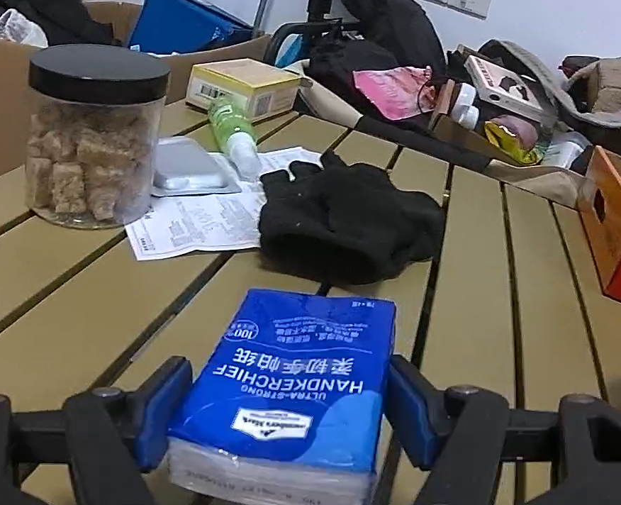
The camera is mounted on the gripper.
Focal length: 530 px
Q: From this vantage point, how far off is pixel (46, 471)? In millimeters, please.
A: approx. 161mm
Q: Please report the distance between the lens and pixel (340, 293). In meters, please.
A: approx. 0.306m
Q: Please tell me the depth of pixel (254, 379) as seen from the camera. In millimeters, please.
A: approx. 134mm
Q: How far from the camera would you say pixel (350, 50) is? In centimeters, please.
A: approx. 77.3cm
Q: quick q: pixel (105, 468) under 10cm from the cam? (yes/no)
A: yes
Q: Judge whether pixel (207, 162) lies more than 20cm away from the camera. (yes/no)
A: yes
